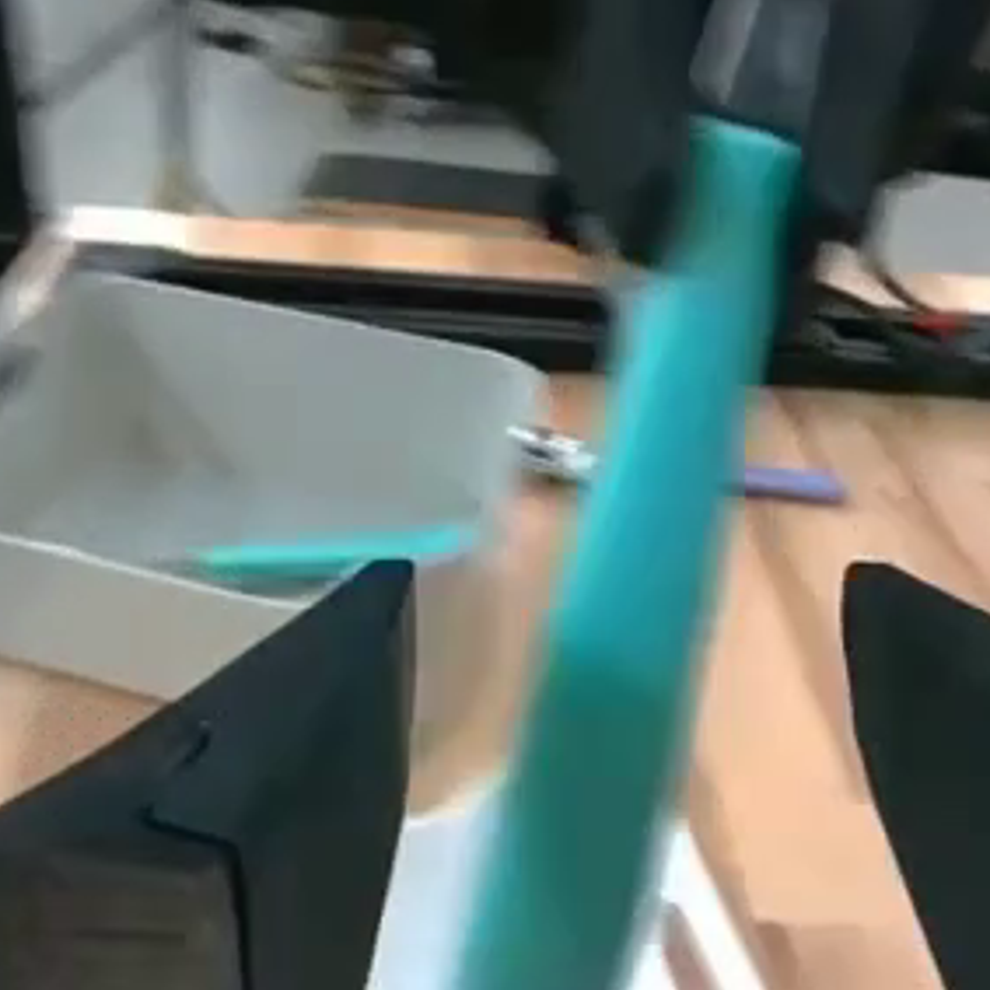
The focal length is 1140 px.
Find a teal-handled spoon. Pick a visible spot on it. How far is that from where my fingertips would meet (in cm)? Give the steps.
Where the fingertips would meet: at (636, 607), depth ≈ 11.0 cm
Teal-handled spoon: at (627, 519), depth ≈ 11.1 cm
Ahead = object depth - fingertip depth = 11.1 - 11.0 = 0.1 cm
Right of the fingertips ≈ -0.1 cm
Down from the fingertips ≈ -0.8 cm
Distance = sqrt(ahead^2 + right^2 + down^2) = sqrt(0.1^2 + (-0.1)^2 + (-0.8)^2) = 0.8 cm
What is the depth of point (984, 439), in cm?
57.6
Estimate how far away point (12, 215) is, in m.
1.752
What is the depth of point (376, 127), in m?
3.595
